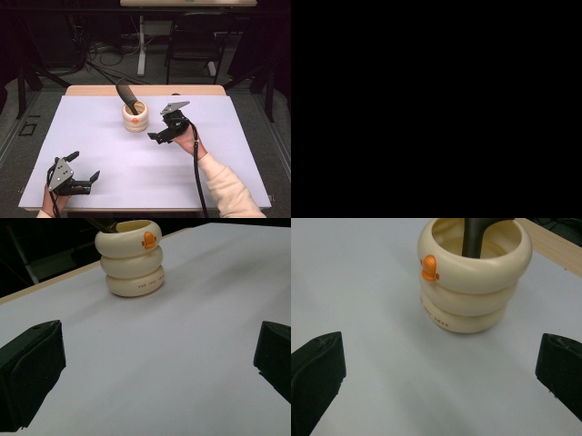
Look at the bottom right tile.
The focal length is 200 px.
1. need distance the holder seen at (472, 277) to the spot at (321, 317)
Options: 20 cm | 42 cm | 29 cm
20 cm
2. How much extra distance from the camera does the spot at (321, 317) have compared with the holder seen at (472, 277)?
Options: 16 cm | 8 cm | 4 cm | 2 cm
8 cm
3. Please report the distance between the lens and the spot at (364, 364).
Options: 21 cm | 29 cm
21 cm
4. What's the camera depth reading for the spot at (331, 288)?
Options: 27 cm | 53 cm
27 cm
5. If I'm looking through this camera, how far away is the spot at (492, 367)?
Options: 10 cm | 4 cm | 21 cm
21 cm
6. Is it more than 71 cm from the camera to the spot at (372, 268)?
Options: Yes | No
No
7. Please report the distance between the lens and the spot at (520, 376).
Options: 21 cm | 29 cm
21 cm
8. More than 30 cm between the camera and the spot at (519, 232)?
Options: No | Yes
No
